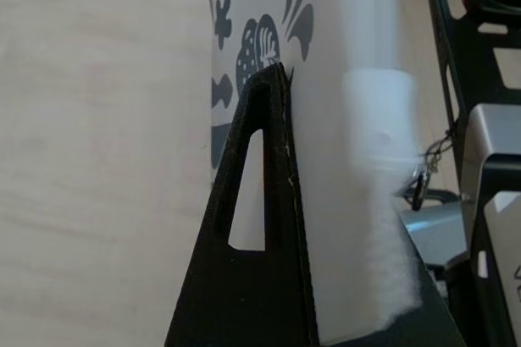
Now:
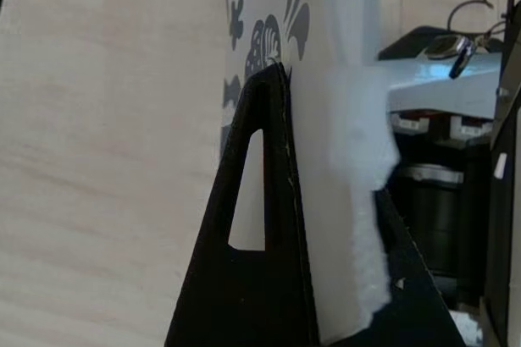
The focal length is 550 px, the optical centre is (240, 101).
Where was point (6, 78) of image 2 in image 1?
out of view
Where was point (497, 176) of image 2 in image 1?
[482, 275]
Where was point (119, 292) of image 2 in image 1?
[106, 340]
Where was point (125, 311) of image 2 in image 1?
out of view
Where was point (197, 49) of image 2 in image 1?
[176, 104]
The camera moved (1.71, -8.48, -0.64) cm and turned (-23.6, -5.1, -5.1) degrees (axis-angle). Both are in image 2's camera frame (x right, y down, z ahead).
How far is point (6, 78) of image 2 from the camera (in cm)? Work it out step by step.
Same point in image 1: out of view, so can't triangulate
Depth ≈ 24.5 cm
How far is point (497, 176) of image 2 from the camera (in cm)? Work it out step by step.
Same point in image 1: (482, 275)
Lens distortion: small
Without the rotation = (482, 275) rotated by (23.6, 5.1, 5.1) degrees = (523, 68)
Disparity in y = 68 − 176 = -108 px
Pixels from centre = 68 − 101 = -33 px
Depth = (focal length × move down − pixels from centre × move ahead) / disparity = (550 × (-8.48) − (-33) × (-0.64)) / (-108) = (-4664 − 21.12) / (-108) = -4685.12 / (-108) = 43.4 cm
